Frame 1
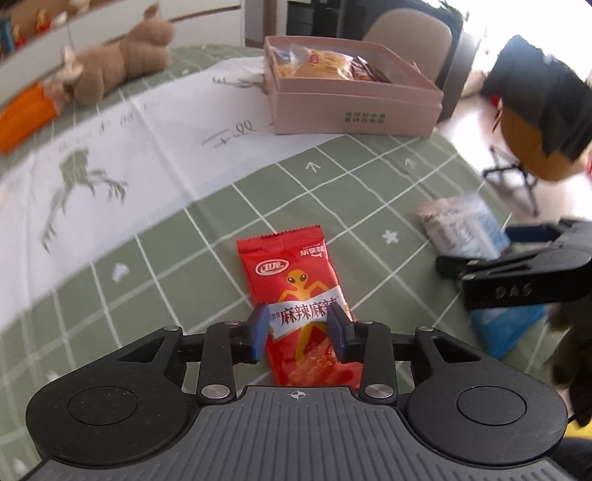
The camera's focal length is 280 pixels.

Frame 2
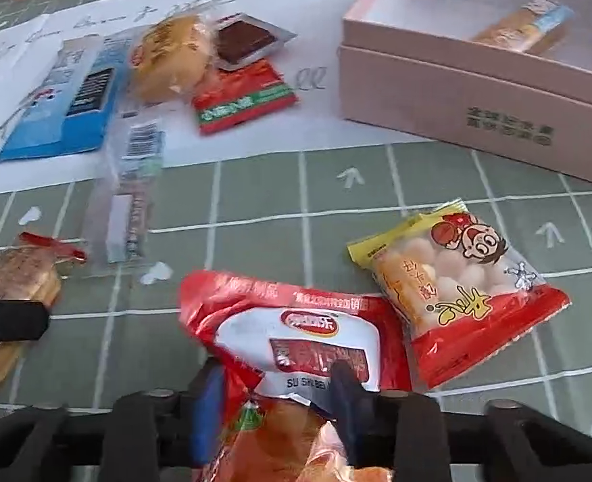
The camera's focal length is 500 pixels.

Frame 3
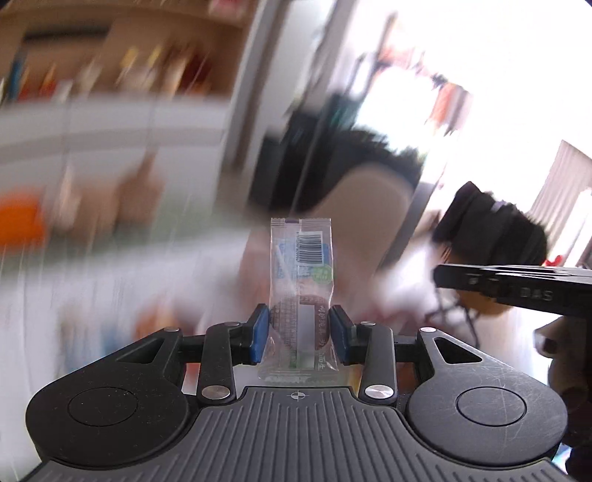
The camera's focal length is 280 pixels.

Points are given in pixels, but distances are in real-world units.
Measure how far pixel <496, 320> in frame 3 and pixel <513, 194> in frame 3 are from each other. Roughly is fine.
Roughly 169 cm in a straight line.

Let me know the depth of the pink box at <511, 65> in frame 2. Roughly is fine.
22 cm or so.

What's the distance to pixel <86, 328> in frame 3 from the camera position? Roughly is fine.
That's 26 cm.

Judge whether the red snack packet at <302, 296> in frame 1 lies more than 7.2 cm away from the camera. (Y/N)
Y

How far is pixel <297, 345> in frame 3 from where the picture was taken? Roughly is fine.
Pixel <297, 345> in frame 3 sits about 13 cm away.

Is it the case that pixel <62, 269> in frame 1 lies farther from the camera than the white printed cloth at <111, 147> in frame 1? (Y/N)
N

